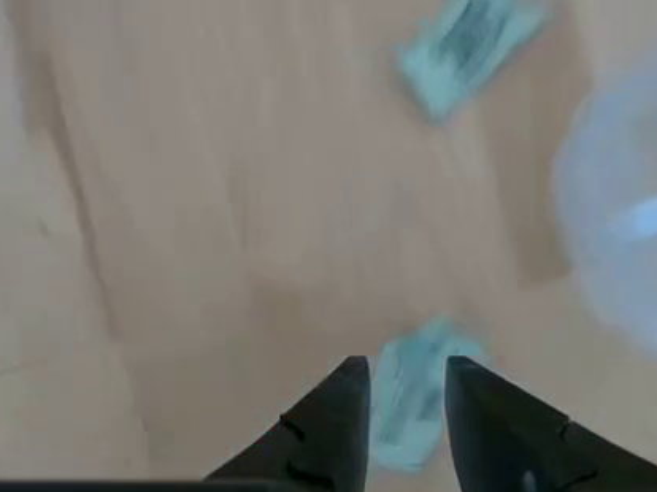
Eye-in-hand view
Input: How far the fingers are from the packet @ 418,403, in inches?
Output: approximately 2.6 inches
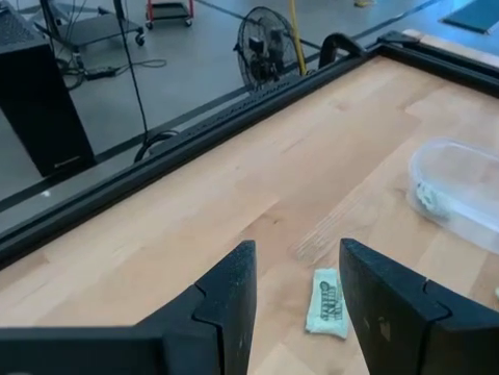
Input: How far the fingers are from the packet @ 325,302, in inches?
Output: approximately 7.2 inches
